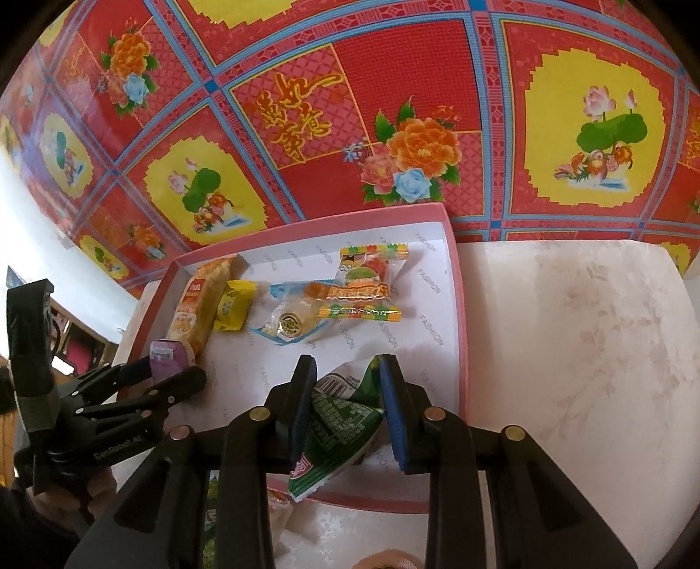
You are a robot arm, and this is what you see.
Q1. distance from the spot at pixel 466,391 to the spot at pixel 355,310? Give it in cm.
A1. 7.6

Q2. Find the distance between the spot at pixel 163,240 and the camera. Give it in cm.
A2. 24.1

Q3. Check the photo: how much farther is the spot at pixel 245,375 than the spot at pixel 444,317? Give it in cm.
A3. 2.4

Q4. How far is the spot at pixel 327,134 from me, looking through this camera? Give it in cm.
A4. 13.6

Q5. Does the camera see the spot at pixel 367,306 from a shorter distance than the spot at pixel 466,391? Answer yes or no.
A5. no

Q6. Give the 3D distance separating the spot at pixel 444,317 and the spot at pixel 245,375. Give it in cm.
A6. 13.9

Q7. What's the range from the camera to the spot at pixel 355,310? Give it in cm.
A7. 15.1

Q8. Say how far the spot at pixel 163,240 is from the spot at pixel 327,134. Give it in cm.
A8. 22.2

